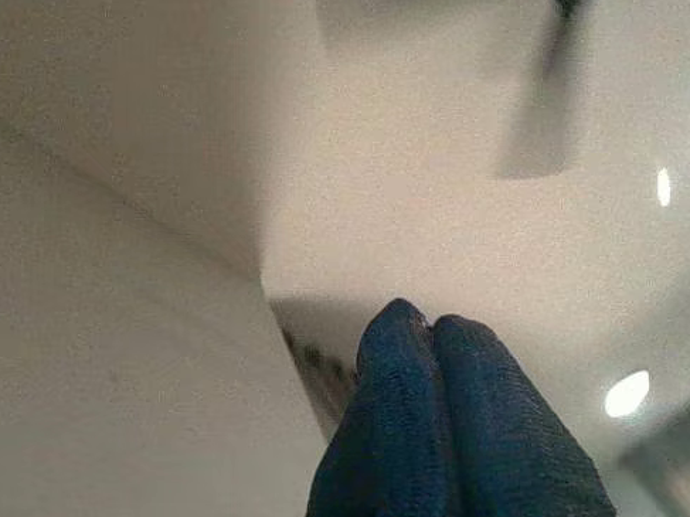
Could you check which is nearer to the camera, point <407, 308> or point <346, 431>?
point <346, 431>

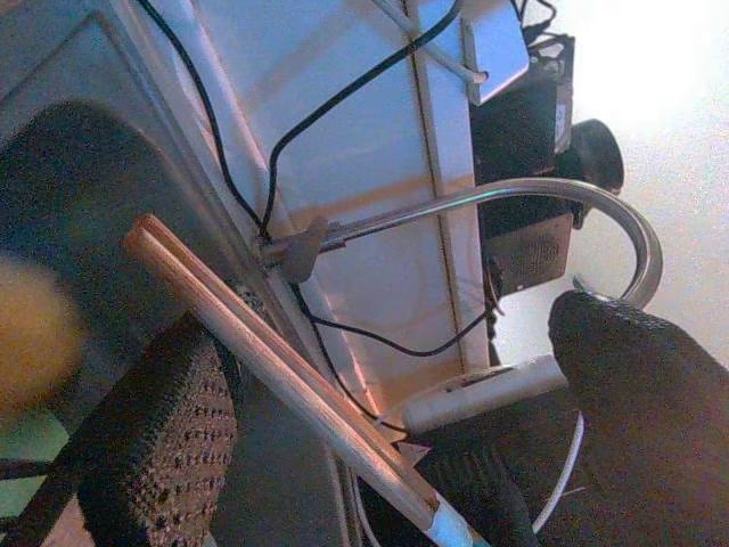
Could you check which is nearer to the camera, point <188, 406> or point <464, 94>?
point <188, 406>

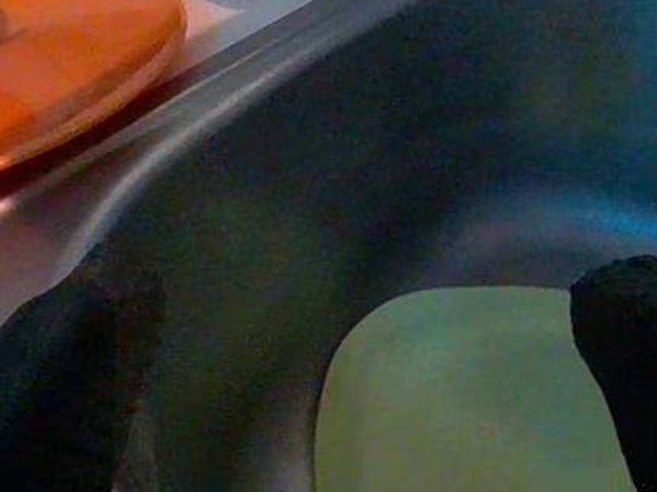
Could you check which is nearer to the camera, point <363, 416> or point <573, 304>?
point <573, 304>

